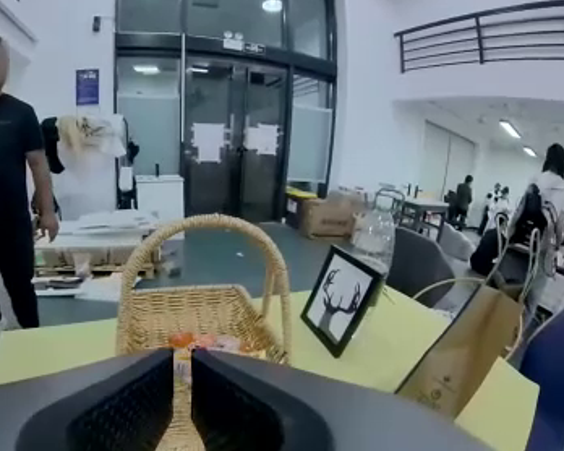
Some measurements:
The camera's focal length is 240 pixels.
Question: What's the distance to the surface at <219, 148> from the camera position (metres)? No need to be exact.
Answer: 3.30 metres

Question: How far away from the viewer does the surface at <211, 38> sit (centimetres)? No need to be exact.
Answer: 273 centimetres

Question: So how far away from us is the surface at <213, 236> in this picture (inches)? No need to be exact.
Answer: 123 inches

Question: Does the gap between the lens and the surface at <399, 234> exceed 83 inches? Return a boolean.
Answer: false

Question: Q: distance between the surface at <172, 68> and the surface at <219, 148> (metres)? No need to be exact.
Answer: 1.26 metres

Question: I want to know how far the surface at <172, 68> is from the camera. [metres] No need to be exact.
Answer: 2.67 metres

